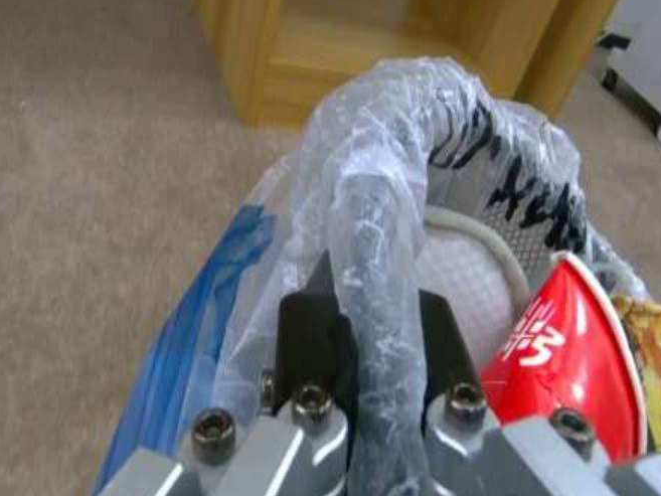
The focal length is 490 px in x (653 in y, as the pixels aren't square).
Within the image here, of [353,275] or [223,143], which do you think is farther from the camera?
[223,143]

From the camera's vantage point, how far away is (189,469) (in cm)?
8.1

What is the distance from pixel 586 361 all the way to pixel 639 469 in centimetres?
8.5

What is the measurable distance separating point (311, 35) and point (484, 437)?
2.683ft

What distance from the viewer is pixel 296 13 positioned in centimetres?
88.9

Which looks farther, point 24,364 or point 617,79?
point 617,79

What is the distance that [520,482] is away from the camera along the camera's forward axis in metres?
0.07

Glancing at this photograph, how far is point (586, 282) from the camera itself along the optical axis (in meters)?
0.17

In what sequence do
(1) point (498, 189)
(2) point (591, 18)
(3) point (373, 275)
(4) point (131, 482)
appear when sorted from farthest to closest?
1. (2) point (591, 18)
2. (1) point (498, 189)
3. (3) point (373, 275)
4. (4) point (131, 482)

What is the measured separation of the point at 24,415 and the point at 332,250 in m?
0.39

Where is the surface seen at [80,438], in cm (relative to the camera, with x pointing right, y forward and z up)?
(-21.1, 39.4, -12.1)

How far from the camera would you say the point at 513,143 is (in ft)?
0.60

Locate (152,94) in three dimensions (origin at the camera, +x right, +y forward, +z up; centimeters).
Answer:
(-27.1, 73.6, 17.6)

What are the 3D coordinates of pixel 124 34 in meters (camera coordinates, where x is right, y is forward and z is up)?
(-0.345, 0.811, 0.269)

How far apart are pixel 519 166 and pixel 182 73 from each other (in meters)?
0.72

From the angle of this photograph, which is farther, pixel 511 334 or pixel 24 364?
pixel 24 364

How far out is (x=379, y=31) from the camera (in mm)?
985

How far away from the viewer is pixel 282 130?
804 mm

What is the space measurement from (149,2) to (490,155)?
2.930 ft

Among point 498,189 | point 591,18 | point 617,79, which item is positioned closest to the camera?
point 498,189

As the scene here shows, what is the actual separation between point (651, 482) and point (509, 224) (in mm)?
136

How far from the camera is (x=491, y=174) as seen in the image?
0.18 metres

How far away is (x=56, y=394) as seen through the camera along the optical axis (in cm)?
40.8
